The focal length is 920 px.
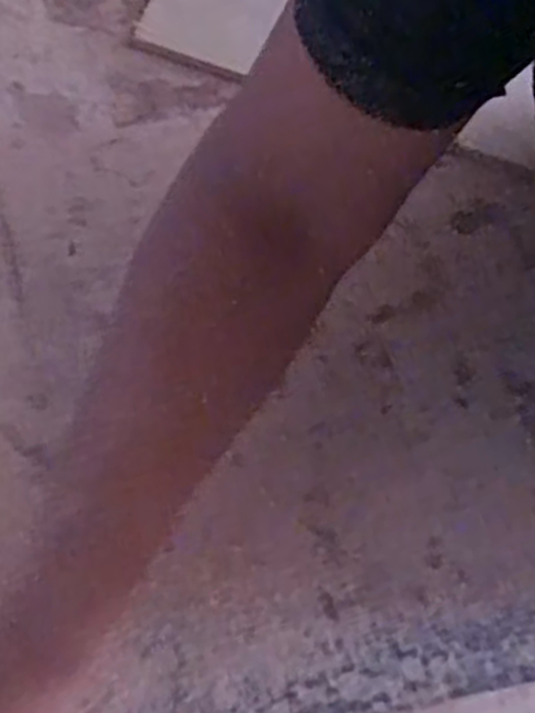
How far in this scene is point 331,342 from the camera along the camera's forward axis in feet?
1.995

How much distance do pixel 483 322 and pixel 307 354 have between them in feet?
0.393

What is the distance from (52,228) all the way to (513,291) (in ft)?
1.024

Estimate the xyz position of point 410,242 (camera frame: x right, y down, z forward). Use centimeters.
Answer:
(9.8, -8.1, 63.4)

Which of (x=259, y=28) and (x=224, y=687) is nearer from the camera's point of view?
(x=224, y=687)

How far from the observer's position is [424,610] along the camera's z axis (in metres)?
0.565

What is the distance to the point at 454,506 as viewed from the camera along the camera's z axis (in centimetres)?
58.6

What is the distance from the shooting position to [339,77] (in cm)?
31.8

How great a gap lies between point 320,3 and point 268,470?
33.2cm

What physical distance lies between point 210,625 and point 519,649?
177 mm

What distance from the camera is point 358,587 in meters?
0.566

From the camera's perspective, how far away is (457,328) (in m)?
0.618

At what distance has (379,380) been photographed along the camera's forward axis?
605 mm

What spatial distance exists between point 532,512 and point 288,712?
18.7 cm

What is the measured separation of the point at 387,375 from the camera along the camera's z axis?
1.989 ft

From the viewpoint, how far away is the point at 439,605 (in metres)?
0.567

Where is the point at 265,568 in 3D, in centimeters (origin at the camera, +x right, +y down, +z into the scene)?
(-0.2, 12.1, 56.4)

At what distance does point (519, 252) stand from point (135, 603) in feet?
1.110

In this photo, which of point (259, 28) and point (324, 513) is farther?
point (259, 28)

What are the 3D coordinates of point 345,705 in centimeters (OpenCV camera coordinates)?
(4.1, 18.8, 54.5)
